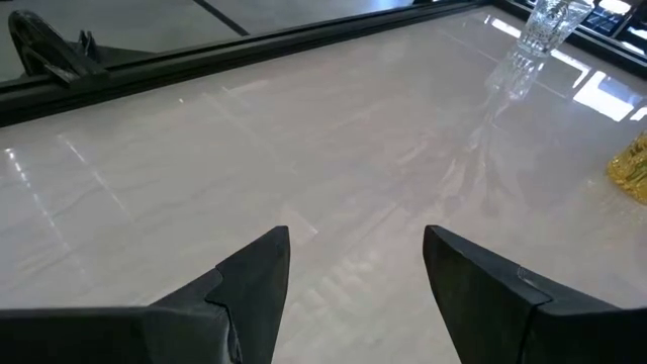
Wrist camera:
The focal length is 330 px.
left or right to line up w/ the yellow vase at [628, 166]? The answer is right.
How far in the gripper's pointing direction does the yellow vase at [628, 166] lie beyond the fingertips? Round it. I'd say 20 centimeters.
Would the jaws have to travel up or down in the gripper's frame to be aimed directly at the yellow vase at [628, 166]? You'd move down.
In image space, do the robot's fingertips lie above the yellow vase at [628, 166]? No.
